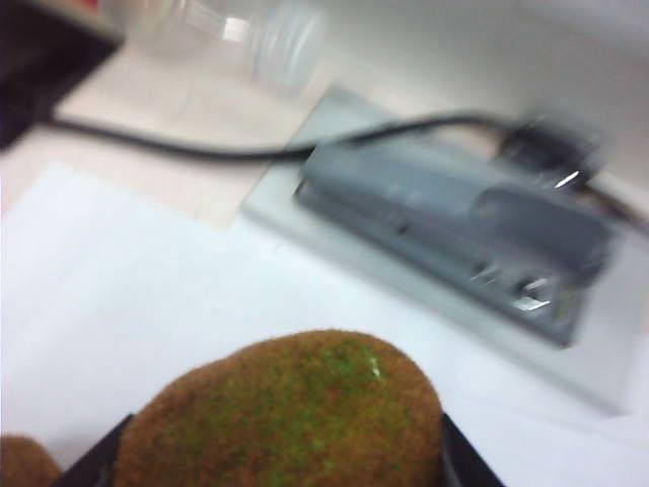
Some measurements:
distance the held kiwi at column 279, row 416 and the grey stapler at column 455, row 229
About 11.6 centimeters
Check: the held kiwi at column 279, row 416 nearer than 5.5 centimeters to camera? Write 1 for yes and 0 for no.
0
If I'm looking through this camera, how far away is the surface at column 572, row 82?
About 19.9 centimeters
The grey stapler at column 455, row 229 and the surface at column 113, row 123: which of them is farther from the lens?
The surface at column 113, row 123
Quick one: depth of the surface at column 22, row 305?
About 19.1 centimeters
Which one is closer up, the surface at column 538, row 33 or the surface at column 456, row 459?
The surface at column 456, row 459
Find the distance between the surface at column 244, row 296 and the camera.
About 20.0 centimeters
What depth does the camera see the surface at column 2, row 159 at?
About 22.0 centimeters
